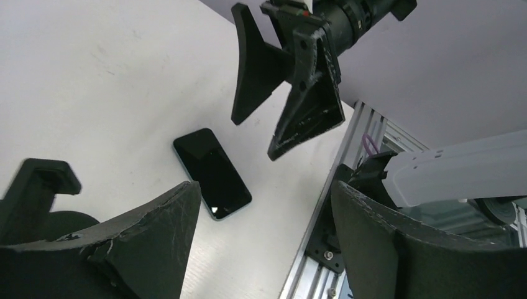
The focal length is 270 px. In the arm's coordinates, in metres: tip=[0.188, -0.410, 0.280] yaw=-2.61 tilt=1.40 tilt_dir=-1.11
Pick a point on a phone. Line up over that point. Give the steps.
Phone: pixel (202, 155)
Spot straight below the gripper: (192, 253)
Gap right in the image ~ -0.006 m (measured in the arm's xy plane; from this camera angle, the point appears right of the landing spot)
Gap up in the image ~ 0.147 m
Image right, in the arm's axes = (cos(yaw), sin(yaw)) = (cos(-2.61), sin(-2.61)) = (-0.862, -0.507)
Image up, in the arm's axes = (-sin(yaw), cos(yaw)) = (0.507, -0.862)
Move = gap right * image right + gap up * image up = -0.006 * (-0.862, -0.507) + 0.147 * (0.507, -0.862) = (0.080, -0.124) m
Goal = tip + move = (0.188, -0.410) + (0.080, -0.124) = (0.268, -0.534) m
Distance to move = sqrt(0.080**2 + (-0.124)**2) = 0.148 m
Lined up to begin with (within 0.02 m)? 0.148 >= 0.02, so no
